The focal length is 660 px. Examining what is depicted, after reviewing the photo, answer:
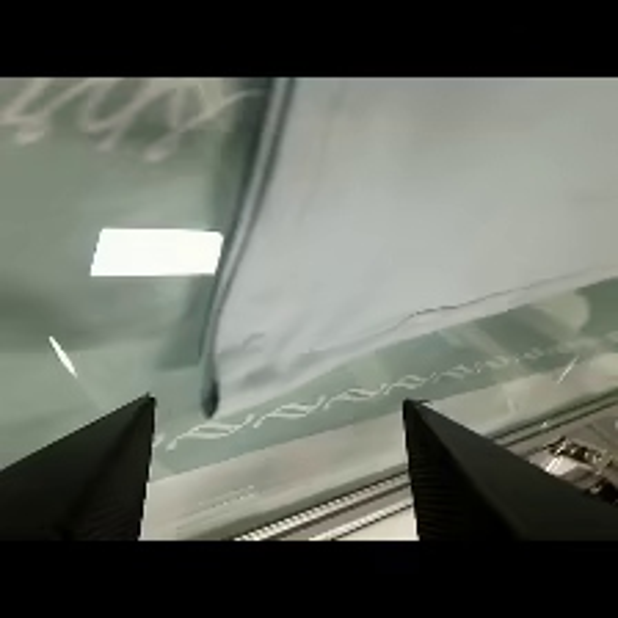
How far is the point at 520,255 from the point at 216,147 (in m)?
0.174

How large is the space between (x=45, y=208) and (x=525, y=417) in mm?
366

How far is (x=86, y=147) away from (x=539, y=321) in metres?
0.271

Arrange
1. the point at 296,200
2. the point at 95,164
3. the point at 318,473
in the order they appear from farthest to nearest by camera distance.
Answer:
the point at 318,473
the point at 296,200
the point at 95,164

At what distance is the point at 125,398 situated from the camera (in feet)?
0.673

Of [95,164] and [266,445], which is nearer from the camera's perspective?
[95,164]

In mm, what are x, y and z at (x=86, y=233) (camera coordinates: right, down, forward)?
(-49, -21, 161)

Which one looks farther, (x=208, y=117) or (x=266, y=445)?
(x=266, y=445)

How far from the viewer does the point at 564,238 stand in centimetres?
30.5

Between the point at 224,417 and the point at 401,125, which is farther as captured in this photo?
the point at 224,417

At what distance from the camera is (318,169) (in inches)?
7.53

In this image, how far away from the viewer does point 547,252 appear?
0.305 m

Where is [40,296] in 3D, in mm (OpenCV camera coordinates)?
(-62, -6, 165)

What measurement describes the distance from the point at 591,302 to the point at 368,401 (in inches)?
6.47

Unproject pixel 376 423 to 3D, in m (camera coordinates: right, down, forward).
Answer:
(0.042, 0.049, 0.315)

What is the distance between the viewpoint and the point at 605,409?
20.39 inches

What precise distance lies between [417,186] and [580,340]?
0.235 meters

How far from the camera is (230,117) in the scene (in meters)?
0.164

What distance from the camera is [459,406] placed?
36.0cm

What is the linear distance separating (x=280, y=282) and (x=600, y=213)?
0.183 meters

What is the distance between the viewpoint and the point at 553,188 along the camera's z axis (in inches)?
10.72

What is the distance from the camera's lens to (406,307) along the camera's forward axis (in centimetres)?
26.5

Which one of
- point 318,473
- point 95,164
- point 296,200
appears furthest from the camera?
point 318,473
